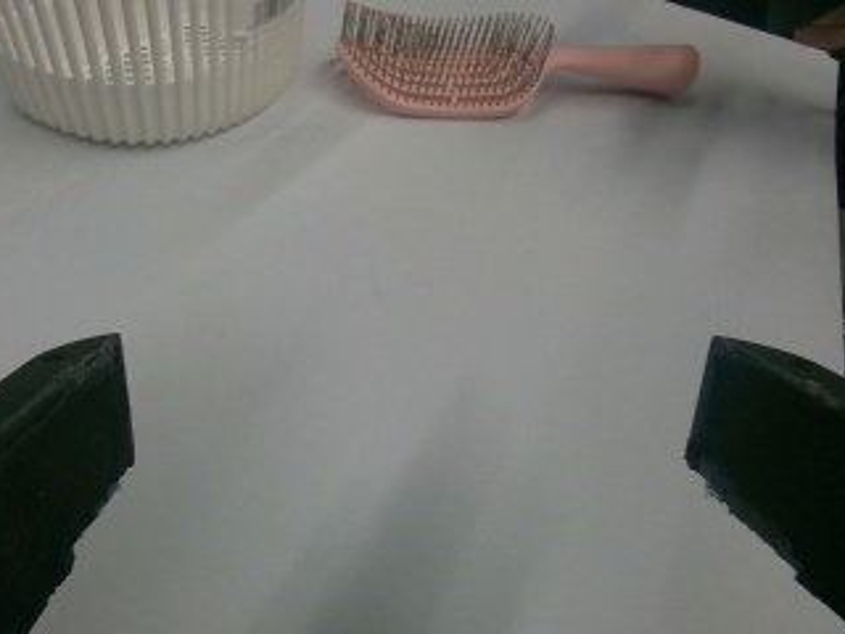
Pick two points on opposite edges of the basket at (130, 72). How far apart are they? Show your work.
True span ~ 12.9 cm
Opposite edges: (1, 72), (294, 72)
Span in pixels = 294 - 1 = 293 px
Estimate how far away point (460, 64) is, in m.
0.33
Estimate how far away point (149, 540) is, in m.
0.15
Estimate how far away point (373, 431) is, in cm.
18.0
